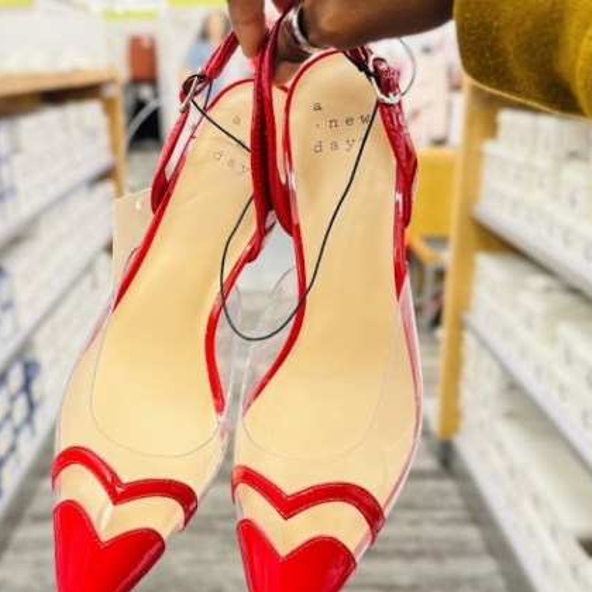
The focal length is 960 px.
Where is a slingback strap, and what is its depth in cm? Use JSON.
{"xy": [185, 112], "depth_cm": 39.4}
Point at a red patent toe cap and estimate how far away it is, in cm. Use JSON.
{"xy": [291, 588], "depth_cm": 34.8}
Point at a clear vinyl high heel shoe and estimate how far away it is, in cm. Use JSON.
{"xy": [327, 346], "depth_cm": 42.3}
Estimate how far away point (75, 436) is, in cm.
40.5
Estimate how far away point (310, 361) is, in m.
0.422
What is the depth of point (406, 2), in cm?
27.8
